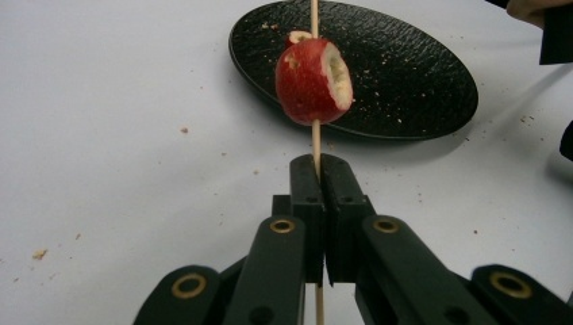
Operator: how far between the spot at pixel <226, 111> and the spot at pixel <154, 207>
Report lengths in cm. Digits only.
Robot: 8.6
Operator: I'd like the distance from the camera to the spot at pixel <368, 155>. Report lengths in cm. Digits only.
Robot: 20.1
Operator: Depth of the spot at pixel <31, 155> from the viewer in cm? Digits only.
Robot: 16.2
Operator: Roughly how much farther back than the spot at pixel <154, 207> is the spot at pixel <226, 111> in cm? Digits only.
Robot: 5.6
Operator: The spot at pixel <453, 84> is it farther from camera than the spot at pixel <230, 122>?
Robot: yes
